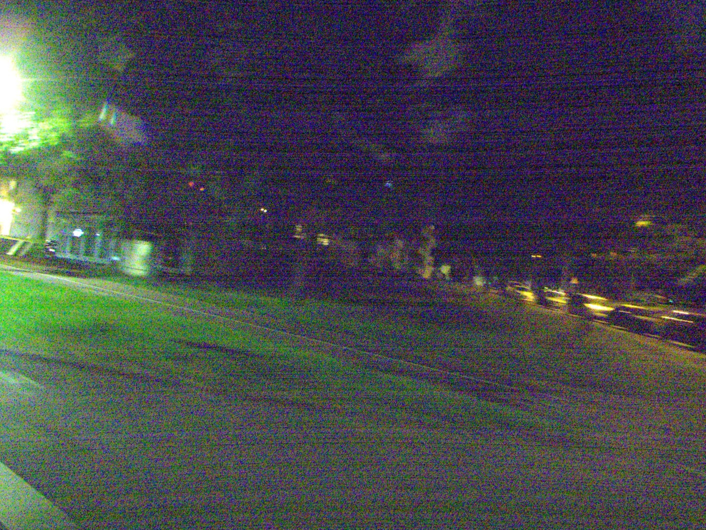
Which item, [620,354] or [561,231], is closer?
[561,231]

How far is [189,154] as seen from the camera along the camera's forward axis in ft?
49.7

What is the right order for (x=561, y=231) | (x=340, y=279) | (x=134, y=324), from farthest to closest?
(x=340, y=279) → (x=561, y=231) → (x=134, y=324)

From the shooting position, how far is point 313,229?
15.6 m

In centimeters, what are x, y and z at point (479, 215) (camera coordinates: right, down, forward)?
(288, -107, 977)

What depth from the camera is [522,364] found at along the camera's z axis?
364 inches

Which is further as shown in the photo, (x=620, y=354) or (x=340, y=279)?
(x=340, y=279)

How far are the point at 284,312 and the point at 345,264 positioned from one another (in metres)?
29.3

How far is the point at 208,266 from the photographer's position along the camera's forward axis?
96.9ft

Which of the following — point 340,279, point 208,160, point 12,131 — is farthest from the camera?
point 340,279

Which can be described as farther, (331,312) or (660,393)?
(331,312)

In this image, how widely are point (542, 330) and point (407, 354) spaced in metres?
9.17

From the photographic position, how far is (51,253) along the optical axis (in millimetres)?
28152

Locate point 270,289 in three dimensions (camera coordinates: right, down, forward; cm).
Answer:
(-422, 122, 2258)

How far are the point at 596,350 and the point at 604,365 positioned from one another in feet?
7.80

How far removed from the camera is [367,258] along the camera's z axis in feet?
156

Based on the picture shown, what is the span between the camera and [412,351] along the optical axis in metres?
9.67

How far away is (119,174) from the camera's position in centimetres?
2206

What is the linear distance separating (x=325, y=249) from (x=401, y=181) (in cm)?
817

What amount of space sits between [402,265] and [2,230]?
42.0 m

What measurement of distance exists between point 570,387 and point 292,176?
10774 mm

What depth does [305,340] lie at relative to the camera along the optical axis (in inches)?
357

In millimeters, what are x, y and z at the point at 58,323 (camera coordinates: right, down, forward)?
(-4399, 840, 6686)
